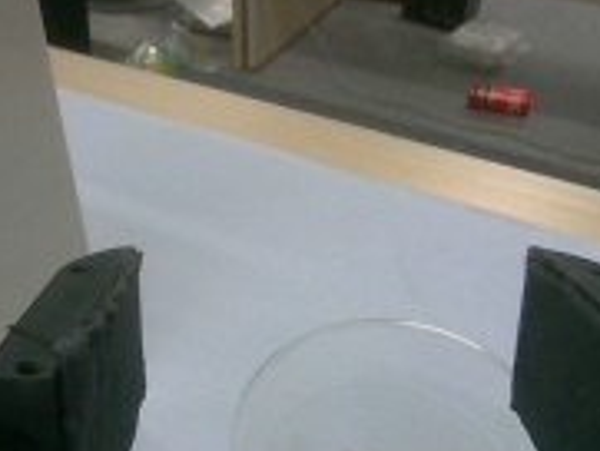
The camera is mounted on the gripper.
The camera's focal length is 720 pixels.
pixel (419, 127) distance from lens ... 1.648 m.
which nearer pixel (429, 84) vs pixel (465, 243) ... Pixel (465, 243).
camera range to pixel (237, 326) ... 0.301 m.
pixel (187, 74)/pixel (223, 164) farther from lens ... Pixel (187, 74).
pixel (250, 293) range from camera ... 0.317 m.
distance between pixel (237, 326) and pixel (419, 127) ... 1.403 m.
